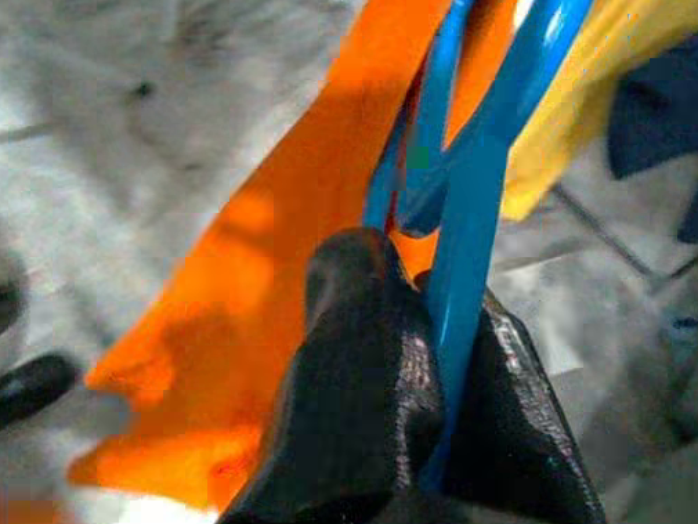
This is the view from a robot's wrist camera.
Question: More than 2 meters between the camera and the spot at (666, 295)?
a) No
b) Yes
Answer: a

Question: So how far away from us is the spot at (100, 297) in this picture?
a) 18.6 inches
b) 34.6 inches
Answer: b

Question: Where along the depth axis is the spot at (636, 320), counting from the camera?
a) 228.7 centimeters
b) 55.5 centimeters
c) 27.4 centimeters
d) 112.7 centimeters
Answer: d

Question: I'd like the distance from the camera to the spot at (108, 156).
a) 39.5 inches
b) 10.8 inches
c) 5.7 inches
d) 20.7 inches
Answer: a

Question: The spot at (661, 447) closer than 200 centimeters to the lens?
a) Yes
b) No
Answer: a

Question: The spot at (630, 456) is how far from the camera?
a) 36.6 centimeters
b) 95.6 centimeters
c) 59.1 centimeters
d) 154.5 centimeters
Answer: b

